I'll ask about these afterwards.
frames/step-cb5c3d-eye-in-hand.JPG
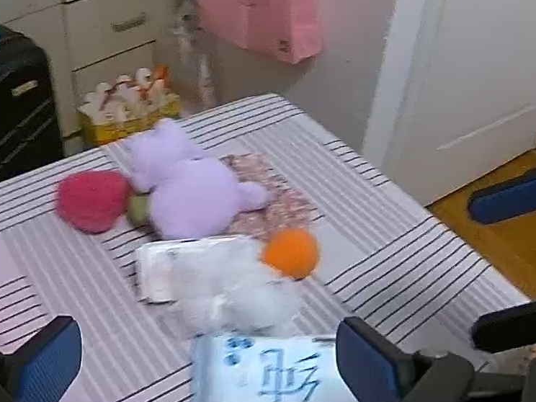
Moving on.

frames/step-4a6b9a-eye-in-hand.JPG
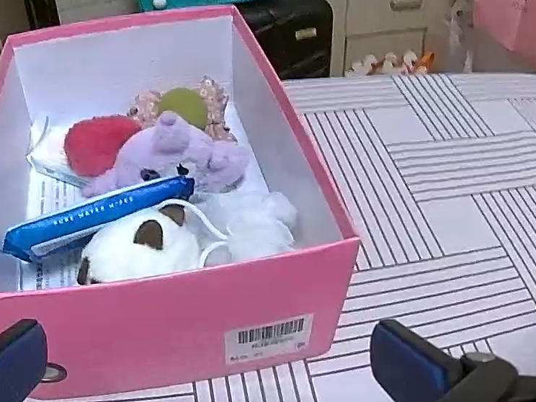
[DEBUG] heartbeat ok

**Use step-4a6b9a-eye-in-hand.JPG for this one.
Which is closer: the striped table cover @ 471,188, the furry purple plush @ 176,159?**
the furry purple plush

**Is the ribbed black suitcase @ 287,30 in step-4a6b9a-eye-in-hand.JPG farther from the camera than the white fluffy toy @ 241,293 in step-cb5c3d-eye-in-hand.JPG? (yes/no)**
yes

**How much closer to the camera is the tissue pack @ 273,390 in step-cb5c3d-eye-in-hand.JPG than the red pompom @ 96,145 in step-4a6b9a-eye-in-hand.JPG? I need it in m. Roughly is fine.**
0.06m

